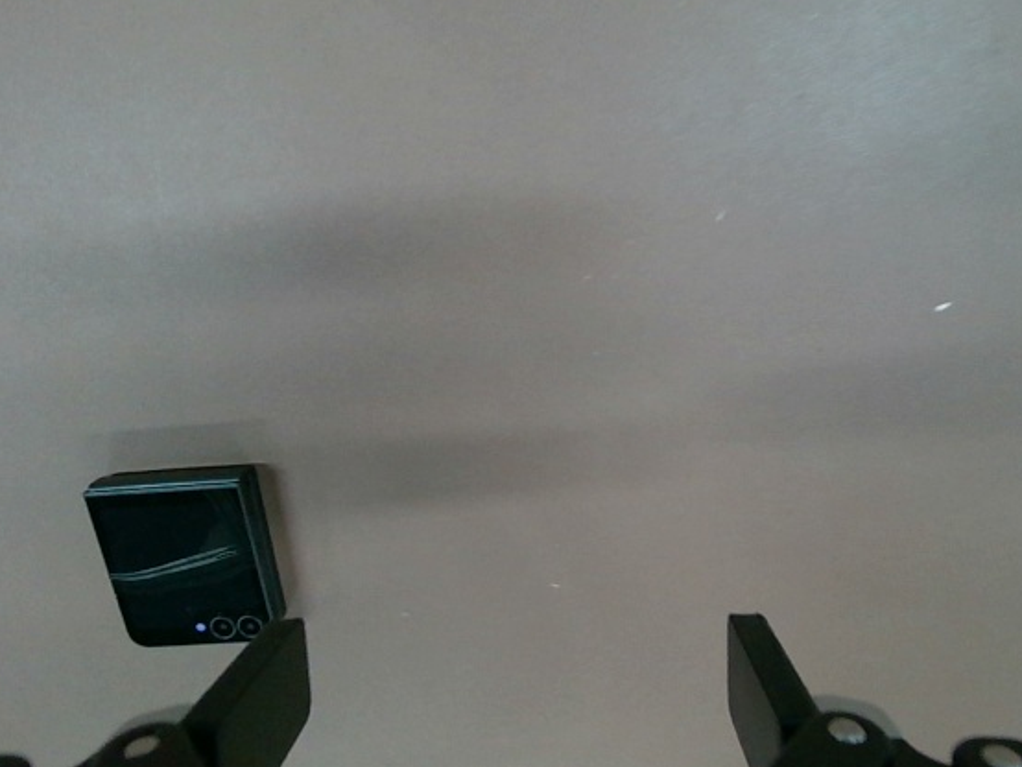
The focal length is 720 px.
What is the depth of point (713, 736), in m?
0.35
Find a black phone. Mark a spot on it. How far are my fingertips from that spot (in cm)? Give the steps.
Where the fingertips would meet: at (518, 629), depth ≈ 16.4 cm
Black phone: at (185, 542), depth ≈ 31.3 cm
Forward = object depth - fingertip depth = 31.3 - 16.4 = 14.9 cm
Right of the fingertips ≈ -15.7 cm
Down from the fingertips ≈ 1.7 cm
Distance = √(forward² + right² + down²) = √(14.9² + (-15.7)² + 1.7²) = 21.7 cm
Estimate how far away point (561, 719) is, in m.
0.35
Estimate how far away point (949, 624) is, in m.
0.33
